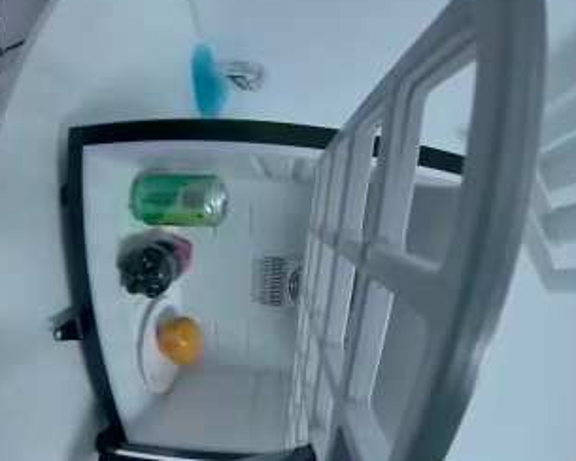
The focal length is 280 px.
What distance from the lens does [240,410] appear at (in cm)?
38.8

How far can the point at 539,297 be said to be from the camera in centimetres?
69.2

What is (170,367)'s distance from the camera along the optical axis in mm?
427

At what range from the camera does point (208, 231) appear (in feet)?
1.59

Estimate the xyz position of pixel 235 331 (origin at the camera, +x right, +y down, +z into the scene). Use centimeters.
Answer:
(-10.1, 18.3, 50.2)

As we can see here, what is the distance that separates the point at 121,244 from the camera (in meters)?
0.33

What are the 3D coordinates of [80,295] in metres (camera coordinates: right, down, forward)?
(-0.238, 0.061, 0.288)

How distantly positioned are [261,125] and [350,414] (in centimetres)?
24.3

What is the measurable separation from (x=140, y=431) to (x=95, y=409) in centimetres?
7.2

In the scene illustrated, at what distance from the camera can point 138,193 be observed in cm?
34.3

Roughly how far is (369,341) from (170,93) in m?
0.59

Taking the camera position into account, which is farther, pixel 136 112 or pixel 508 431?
pixel 508 431

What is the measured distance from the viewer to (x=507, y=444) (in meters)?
0.66

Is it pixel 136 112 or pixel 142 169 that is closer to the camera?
pixel 142 169

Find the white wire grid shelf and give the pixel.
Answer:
(431, 257)

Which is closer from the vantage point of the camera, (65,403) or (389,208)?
(389,208)

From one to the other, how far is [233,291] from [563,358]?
1129 millimetres

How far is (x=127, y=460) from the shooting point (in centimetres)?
27.4
